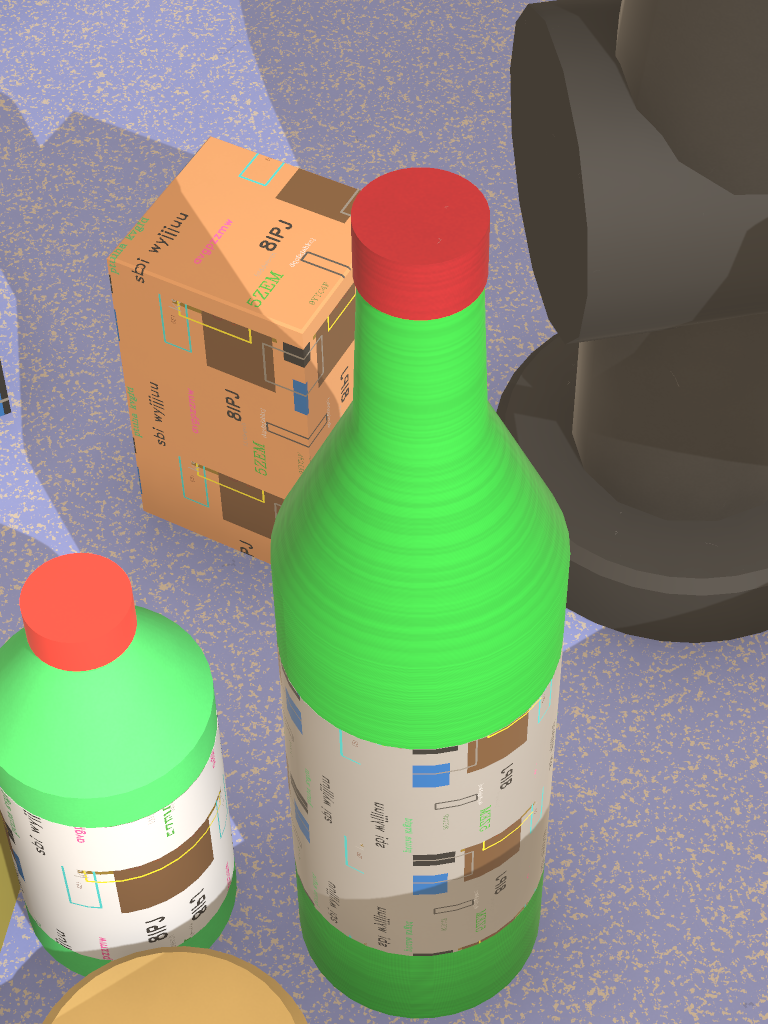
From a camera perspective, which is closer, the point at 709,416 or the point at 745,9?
the point at 745,9

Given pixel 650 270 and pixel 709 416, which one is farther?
pixel 709 416

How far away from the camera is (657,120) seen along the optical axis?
0.649 meters

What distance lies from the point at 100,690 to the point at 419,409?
5.88 inches

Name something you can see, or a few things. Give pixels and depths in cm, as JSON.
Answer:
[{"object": "bottle", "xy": [420, 632], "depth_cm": 55.9}]

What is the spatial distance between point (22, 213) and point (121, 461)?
0.140 m

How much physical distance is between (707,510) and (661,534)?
0.017m

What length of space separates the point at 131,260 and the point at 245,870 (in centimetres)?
19.7

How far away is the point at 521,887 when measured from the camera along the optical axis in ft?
2.211

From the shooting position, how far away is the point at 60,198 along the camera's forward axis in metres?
0.937

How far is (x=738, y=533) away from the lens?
0.781m

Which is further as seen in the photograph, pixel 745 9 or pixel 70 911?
pixel 70 911

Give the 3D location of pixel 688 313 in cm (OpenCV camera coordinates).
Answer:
(9.0, -5.9, 68.8)

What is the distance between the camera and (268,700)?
2.568ft

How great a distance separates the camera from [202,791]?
66.3 cm

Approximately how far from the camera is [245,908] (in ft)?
2.405

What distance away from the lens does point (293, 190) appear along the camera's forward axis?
0.752 metres

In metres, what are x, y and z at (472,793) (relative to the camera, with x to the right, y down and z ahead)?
(0.023, 0.074, 0.613)
